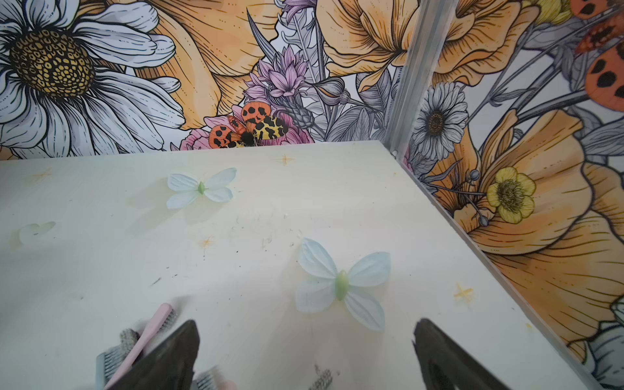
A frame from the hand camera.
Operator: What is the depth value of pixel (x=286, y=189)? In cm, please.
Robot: 33.7 centimeters
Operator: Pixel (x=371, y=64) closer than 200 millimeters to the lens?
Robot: no
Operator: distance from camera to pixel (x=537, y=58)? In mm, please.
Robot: 236 millimeters
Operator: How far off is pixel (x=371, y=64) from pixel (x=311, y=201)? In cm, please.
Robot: 27.0 centimeters
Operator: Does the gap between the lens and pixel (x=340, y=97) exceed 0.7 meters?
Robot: no
